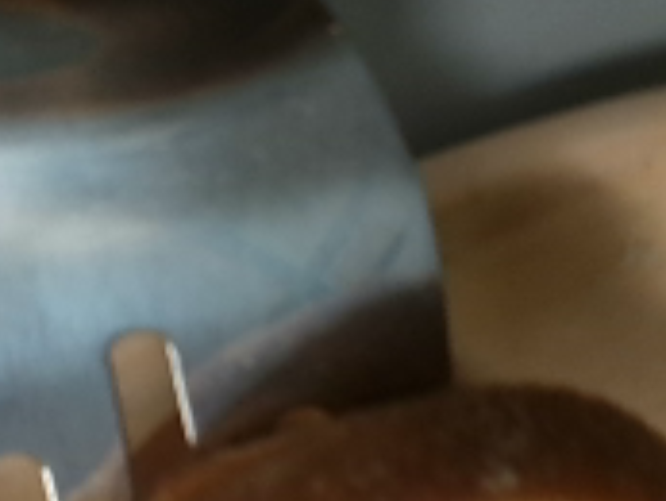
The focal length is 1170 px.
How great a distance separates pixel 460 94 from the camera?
0.126 meters

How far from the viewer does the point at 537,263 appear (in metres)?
0.117

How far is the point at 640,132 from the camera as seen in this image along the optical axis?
113mm

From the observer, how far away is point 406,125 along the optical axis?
0.415 ft

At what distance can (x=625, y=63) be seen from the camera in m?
0.128

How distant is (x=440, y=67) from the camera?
4.90 inches

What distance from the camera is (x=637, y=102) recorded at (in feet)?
0.384

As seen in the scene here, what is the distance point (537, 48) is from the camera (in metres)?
0.126

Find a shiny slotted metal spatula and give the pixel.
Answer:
(98, 210)
